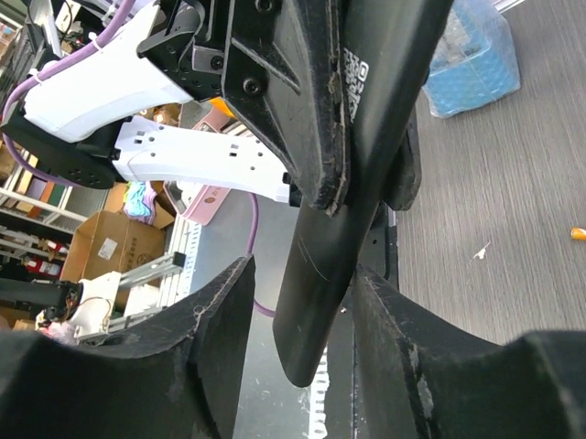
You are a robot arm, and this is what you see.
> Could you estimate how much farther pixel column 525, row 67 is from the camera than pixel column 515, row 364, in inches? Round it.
16 in
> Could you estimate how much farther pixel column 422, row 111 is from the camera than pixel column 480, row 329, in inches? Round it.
6 in
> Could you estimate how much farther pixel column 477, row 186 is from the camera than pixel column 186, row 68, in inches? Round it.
6 in
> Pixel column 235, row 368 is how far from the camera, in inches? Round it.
4 in
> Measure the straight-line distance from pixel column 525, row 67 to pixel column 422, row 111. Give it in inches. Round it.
5 in
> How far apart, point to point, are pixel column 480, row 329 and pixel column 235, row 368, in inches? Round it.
13 in
